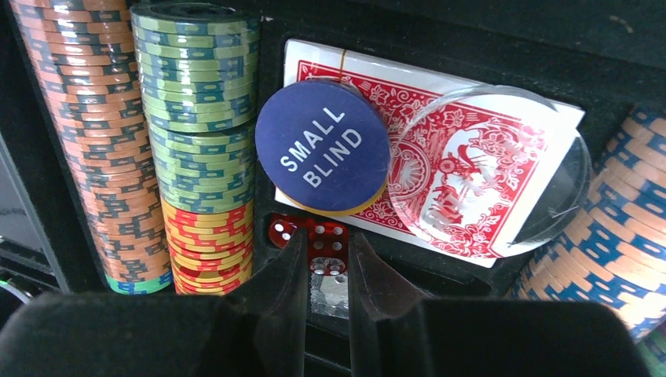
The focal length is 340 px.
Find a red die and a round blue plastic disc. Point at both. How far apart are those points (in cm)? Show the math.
Red die: pixel (327, 234), depth ~ 14.9 cm
Round blue plastic disc: pixel (323, 148), depth ~ 11.4 cm
Offset in the image plane ~ 3.3 cm
Depth offset = 14.9 - 11.4 = 3.5 cm
Distance = sqrt(offset in the image plane**2 + depth offset**2) = sqrt(3.3**2 + 3.5**2) = 4.8 cm
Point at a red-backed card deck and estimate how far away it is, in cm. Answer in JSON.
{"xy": [471, 181], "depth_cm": 10.9}
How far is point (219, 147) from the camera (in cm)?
11.8
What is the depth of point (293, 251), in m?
0.116
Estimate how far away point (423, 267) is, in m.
0.145
